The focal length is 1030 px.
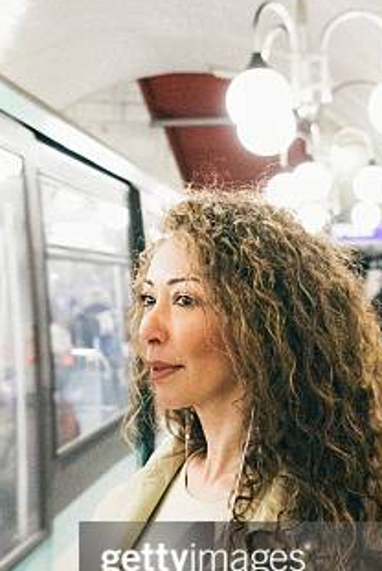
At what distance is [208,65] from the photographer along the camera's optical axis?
1541 cm

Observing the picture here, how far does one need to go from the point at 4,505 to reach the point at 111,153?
302cm

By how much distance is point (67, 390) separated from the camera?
17.1 feet

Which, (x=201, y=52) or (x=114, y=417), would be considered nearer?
(x=114, y=417)

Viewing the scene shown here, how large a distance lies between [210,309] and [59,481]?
3.31m

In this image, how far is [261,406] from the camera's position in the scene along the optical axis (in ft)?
4.96

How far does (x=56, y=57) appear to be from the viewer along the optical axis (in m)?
12.0

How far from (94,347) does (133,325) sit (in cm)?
414

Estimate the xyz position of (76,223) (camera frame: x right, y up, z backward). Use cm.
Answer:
(-60, 32, -541)

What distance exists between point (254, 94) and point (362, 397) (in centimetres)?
418

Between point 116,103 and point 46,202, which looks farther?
point 116,103

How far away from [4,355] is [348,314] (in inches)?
94.5

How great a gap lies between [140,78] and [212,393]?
14683mm

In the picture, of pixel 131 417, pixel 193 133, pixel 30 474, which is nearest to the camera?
pixel 131 417

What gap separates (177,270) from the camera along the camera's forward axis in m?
1.56

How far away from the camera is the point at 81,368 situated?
18.5 ft

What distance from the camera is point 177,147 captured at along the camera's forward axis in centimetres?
2148

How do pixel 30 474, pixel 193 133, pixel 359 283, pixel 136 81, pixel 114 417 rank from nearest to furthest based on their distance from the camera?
pixel 359 283, pixel 30 474, pixel 114 417, pixel 136 81, pixel 193 133

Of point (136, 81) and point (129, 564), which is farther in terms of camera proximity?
point (136, 81)

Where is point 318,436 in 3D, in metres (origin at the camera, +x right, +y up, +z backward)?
(0.19, -0.22, -1.51)

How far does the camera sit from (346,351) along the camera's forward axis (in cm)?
159

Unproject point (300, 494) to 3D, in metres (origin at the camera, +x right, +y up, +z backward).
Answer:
(0.16, -0.30, -1.47)

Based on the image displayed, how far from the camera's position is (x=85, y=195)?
222 inches
